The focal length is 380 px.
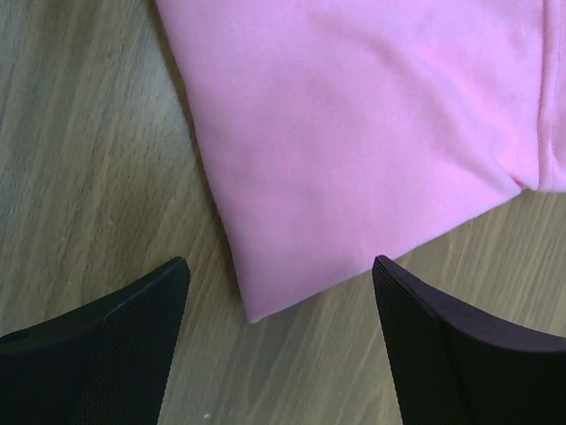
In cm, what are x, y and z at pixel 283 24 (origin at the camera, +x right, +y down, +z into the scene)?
(0.0, -7.7, 15.6)

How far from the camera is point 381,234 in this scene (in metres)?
0.185

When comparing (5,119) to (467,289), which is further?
(467,289)

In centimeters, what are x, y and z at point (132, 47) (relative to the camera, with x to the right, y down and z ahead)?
(-5.4, -5.9, 13.8)

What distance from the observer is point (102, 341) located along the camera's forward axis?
0.085m

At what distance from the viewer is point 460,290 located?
0.218m

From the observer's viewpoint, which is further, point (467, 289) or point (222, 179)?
point (467, 289)

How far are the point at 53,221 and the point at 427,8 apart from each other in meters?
0.184

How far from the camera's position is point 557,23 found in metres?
0.207

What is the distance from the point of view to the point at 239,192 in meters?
0.159

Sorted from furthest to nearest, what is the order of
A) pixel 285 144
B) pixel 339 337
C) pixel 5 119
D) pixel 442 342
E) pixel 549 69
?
1. pixel 549 69
2. pixel 339 337
3. pixel 285 144
4. pixel 5 119
5. pixel 442 342

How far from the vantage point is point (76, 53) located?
13.2 centimetres

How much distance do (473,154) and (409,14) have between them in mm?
76

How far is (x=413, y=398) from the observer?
0.332ft

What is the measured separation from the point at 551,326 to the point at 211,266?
24.4cm

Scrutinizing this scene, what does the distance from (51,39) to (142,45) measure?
2.8 cm

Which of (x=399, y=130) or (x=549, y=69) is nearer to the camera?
(x=399, y=130)

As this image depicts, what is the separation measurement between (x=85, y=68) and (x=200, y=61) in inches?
1.57

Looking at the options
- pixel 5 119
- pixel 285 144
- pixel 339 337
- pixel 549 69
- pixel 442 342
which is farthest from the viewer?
pixel 549 69

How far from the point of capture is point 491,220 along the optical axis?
0.219 metres

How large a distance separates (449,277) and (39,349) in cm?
20.1

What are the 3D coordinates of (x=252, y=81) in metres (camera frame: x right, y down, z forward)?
(-0.012, -0.053, 0.155)

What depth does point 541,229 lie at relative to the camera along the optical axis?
0.779 feet
